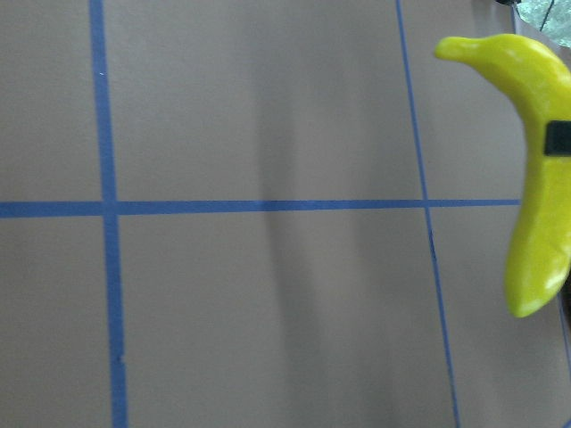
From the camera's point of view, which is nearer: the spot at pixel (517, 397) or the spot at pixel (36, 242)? the spot at pixel (36, 242)
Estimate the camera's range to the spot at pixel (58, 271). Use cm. about 27.2 centimeters
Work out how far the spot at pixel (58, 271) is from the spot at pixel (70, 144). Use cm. about 8.9 centimeters
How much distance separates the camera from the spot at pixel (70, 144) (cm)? about 28.9 centimeters
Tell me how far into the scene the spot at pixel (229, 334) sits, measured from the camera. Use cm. about 34.8 centimeters
